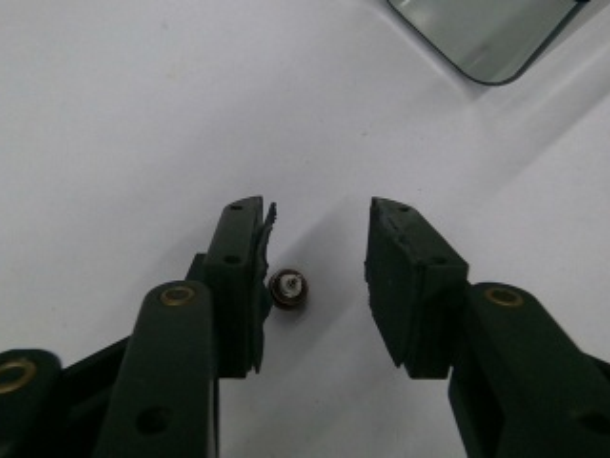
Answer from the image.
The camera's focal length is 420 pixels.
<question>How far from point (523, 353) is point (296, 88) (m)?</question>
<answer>Approximately 0.106m.</answer>
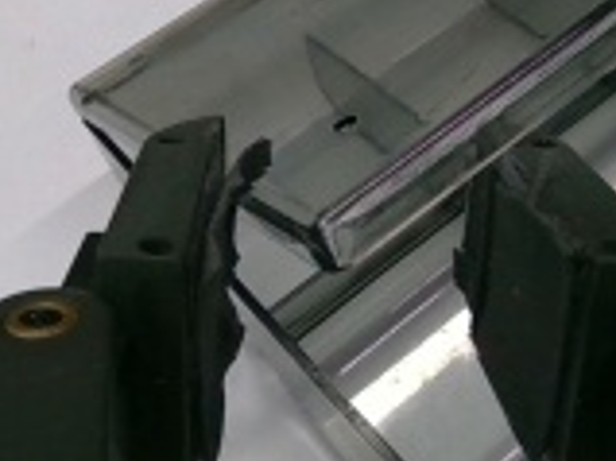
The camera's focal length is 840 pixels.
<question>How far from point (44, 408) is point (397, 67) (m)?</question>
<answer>Approximately 0.191m.</answer>
